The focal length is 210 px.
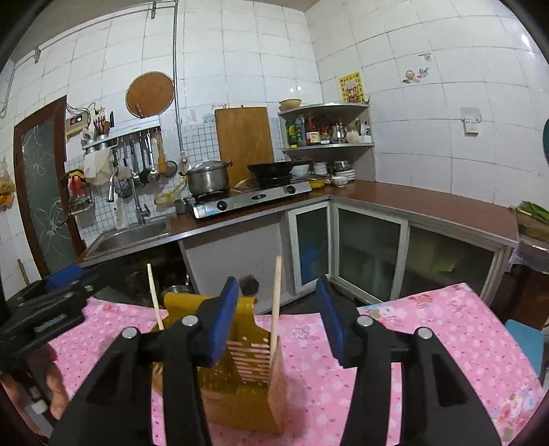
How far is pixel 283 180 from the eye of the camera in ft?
4.341

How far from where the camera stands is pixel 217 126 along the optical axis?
54.99 inches

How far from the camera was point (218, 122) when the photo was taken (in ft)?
4.566

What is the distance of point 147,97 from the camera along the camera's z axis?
107.9cm

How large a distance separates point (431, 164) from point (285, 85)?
1.361 m

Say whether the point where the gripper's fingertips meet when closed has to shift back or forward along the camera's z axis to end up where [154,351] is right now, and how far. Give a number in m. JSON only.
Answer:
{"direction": "back", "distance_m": 0.067}

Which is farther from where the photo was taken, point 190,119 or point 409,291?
point 190,119

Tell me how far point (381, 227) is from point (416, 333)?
1.072 m

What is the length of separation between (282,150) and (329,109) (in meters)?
0.530

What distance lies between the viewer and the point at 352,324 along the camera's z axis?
7.7 cm

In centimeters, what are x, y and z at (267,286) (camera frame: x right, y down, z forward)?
(-5.2, 39.5, 131.8)

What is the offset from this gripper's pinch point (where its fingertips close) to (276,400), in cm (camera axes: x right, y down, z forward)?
(0.0, 13.1, 2.1)

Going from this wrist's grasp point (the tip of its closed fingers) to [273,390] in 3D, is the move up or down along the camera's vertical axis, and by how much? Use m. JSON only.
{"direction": "down", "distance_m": 0.105}

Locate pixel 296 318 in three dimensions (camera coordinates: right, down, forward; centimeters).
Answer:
(4.0, 17.6, 37.2)

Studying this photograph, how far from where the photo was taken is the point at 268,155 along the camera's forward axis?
1638 millimetres

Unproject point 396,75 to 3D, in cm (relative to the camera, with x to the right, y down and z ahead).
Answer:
(88.1, -108.6, 105.1)

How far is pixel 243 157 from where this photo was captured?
154.1 cm

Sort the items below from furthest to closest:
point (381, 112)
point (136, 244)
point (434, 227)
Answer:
point (381, 112), point (136, 244), point (434, 227)

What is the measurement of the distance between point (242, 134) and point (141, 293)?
1.381 meters

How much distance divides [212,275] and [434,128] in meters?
1.665

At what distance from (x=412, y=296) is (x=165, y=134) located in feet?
5.183

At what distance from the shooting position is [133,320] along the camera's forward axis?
1.207 ft

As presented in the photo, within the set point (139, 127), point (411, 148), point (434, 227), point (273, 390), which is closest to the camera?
point (273, 390)

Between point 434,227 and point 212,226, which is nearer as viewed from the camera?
point 434,227

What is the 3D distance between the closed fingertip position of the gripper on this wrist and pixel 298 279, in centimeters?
127.0

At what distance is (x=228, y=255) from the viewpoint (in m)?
1.131
